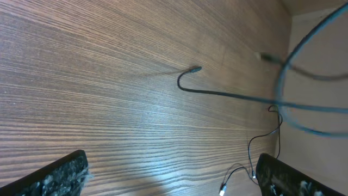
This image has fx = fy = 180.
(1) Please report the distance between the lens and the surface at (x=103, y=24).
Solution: 26.7 centimetres
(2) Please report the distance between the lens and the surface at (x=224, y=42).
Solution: 47.1 centimetres
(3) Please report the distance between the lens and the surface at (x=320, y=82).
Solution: 68.9 centimetres
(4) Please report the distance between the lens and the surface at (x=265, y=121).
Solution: 67.7 centimetres
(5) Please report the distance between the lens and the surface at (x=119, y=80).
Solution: 29.0 centimetres
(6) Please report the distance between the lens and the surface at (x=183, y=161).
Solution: 40.1 centimetres
